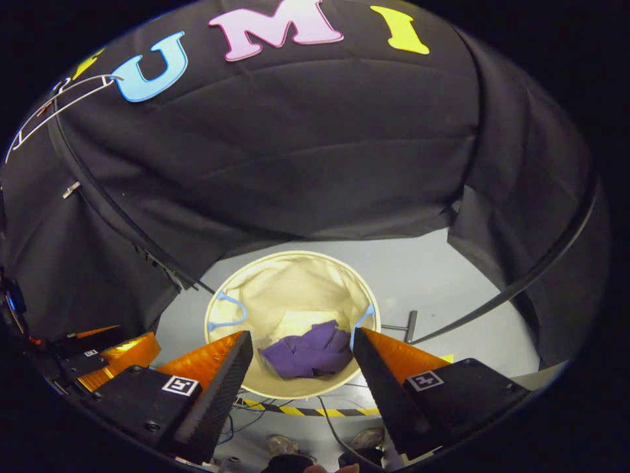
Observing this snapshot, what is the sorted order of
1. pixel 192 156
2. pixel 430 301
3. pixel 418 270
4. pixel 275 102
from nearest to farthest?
pixel 275 102
pixel 192 156
pixel 430 301
pixel 418 270

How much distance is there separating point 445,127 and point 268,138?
0.654 meters

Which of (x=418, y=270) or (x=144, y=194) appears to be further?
(x=418, y=270)

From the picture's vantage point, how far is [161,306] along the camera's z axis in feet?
3.207

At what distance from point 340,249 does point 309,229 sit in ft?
0.787

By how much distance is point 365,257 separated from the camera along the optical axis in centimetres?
108.8

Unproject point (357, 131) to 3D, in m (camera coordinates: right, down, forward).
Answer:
(0.149, -0.393, 0.609)

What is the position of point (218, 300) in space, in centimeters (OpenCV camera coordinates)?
(-22.9, 17.5, 44.6)

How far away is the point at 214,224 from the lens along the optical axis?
0.951 meters

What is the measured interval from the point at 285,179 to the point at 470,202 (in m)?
0.883

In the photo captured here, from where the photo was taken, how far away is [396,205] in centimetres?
95.0

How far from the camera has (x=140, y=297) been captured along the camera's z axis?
0.820 meters

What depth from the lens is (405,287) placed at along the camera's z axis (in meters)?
0.900

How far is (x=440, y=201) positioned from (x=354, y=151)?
0.586m

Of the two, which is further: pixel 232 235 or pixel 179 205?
pixel 232 235

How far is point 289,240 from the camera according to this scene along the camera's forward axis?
3.758 ft

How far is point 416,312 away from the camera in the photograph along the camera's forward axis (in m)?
0.779

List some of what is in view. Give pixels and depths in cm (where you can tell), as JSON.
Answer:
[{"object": "bare white wire hanger", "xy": [57, 108]}, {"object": "crumpled purple garment", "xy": [310, 355]}, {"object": "round cream laundry hamper", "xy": [291, 280], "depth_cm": 60.6}]
